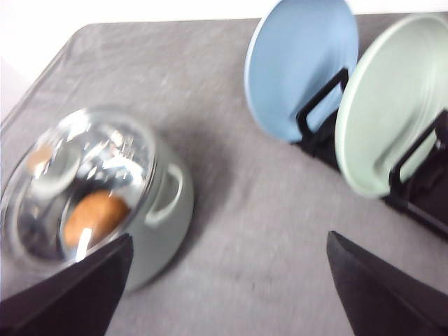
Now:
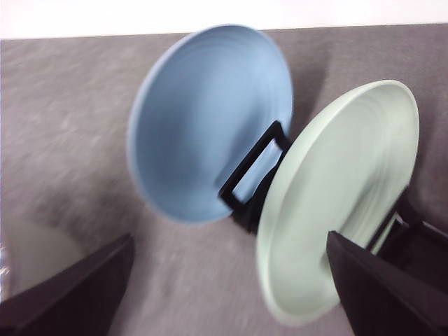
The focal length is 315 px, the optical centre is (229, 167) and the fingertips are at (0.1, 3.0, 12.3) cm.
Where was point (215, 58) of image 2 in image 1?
[306, 12]
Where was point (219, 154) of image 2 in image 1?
[297, 93]
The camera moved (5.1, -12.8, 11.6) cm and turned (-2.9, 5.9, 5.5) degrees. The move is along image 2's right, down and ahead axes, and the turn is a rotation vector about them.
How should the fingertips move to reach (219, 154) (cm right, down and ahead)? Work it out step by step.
In image 1: (297, 93)
Lens distortion: small
Without the rotation = (297, 93) rotated by (2.9, -5.9, -5.5) degrees = (256, 73)
Disparity in y = 73 - 154 = -81 px
Pixels from centre = 73 - 167 = -94 px
Depth = (focal length × move down - pixels from centre × move ahead) / disparity = (315 × (-12.8) - (-94) × 11.6) / (-81) = (-4032 - (-1090.4)) / (-81) = -2941.6 / (-81) = 36.3 cm
Right of the camera = (x - centre x) × depth / focal length = (219 - 229) × 36.3 / 315 = -1.2 cm
Down from the camera = (y - centre y) × depth / focal length = (154 - 167) × 36.3 / 315 = -1.5 cm
Offset = (right, down, depth) - fingertips = (-1.2, -1.5, 36.3) - (0.1, 3.0, 12.3) = (-1.3, -4.5, 24.0) cm
Between the fingers? no
